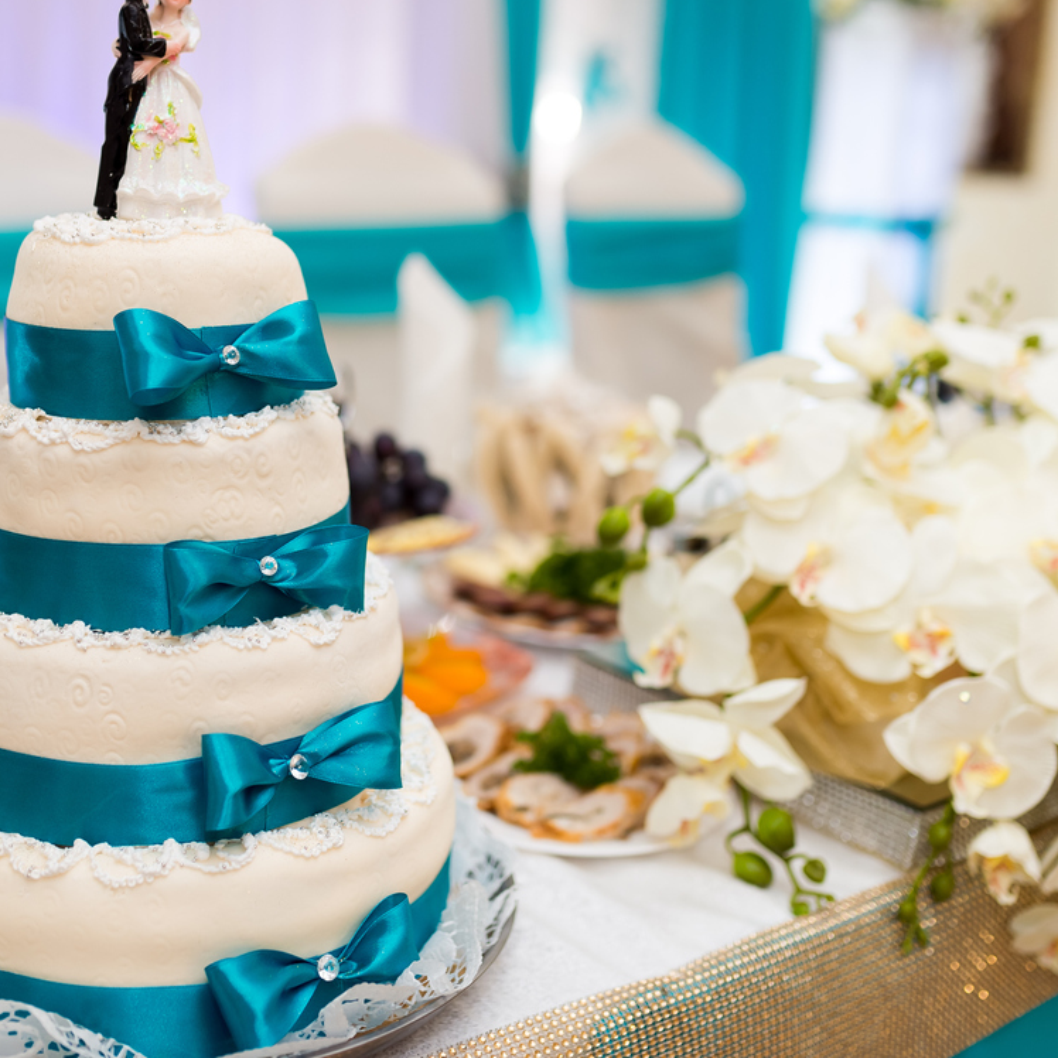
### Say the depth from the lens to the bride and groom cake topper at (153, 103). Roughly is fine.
Roughly 93 cm.

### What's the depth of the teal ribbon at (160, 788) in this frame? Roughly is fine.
Roughly 89 cm.

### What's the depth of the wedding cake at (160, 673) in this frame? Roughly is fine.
Roughly 88 cm.

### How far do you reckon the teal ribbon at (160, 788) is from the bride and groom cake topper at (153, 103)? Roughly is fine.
Roughly 35 cm.

